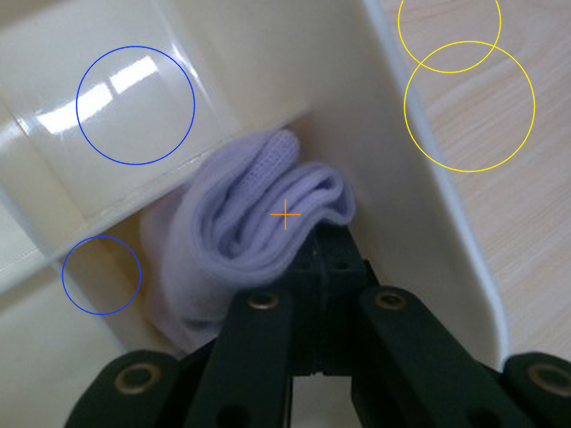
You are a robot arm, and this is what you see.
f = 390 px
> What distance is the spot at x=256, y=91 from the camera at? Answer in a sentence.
The spot at x=256, y=91 appears at a camera distance of 4.3 inches.
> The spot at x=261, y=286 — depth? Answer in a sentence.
The spot at x=261, y=286 appears at a camera distance of 3.0 inches.
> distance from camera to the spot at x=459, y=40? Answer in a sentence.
Seen from the camera, the spot at x=459, y=40 lies at a depth of 6.1 inches.
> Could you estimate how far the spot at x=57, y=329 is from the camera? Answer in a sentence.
In this image, the depth of the spot at x=57, y=329 is roughly 4.3 inches.
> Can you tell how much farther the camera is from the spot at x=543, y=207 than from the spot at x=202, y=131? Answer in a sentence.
The depth offset of the spot at x=543, y=207 relative to the spot at x=202, y=131 is 2.5 inches.
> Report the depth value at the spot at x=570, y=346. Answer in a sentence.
Relative to the camera, the spot at x=570, y=346 sits at a depth of 7.9 inches.
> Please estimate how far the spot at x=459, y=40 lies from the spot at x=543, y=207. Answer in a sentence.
The direct distance between the spot at x=459, y=40 and the spot at x=543, y=207 works out to 3.4 inches.
